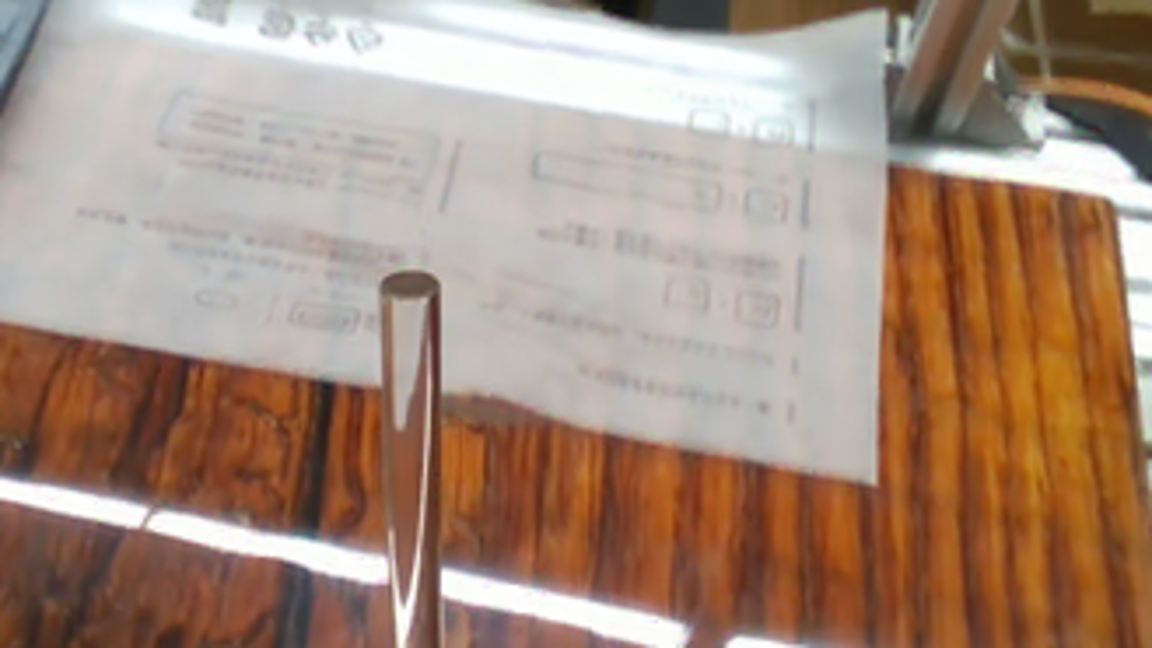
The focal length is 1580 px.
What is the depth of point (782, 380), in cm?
56.1
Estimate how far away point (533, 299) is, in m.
0.58
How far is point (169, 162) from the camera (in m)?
0.61
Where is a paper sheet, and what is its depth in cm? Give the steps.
Position in the image: (306, 120)
Opposite edges: (19, 89), (880, 250)
Span in the image = sqrt((880 - 19)^2 + (250 - 89)^2) = 876 px
Real span: about 34.2 cm
Distance from the camera = focal length * real span / span in the image = 1580 * 34.2 / 876 = 61.7 cm
